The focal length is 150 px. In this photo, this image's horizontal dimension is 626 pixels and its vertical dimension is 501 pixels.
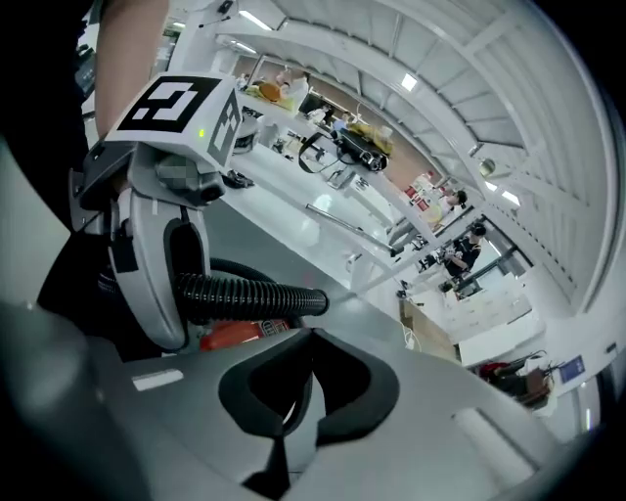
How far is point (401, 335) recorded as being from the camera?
47.89 inches

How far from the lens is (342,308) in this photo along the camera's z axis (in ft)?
3.48

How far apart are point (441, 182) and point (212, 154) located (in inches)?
62.96

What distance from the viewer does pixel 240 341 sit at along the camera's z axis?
0.997 feet

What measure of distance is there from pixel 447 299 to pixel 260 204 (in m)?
4.63

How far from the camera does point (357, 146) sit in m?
0.58

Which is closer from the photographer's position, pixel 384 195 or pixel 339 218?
pixel 384 195

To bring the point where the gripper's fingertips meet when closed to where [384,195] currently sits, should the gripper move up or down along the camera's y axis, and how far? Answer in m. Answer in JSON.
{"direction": "up", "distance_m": 0.370}

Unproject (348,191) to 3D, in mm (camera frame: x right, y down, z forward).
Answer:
(356, -636, 1402)

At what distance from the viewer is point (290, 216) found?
1.54m

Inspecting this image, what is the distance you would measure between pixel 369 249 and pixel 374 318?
62.6cm

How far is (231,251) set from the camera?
0.85 meters

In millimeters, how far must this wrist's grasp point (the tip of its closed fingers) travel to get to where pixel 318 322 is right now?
879

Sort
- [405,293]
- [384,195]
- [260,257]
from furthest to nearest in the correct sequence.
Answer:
[405,293] → [260,257] → [384,195]

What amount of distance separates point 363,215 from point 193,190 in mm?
1370

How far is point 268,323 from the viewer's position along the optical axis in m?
0.33

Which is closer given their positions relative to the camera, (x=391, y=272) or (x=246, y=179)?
(x=391, y=272)

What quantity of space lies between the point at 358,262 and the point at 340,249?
274 mm

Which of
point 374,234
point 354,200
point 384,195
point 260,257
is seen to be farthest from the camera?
point 354,200

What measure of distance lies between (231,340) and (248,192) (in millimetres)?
1492

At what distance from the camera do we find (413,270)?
319.5 centimetres

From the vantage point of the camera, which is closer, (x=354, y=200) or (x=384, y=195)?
(x=384, y=195)

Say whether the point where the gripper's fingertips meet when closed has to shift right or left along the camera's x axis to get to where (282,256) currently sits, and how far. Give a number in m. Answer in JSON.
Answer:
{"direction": "left", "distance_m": 0.214}

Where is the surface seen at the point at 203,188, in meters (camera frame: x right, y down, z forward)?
(-0.089, -0.054, 0.099)

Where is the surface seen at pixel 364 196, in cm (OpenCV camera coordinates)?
(51.9, -59.3, 140.6)

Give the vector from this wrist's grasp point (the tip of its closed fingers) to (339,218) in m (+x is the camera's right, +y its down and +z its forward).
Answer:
(0.196, -0.307, 0.919)

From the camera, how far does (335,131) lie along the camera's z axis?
24.59 inches
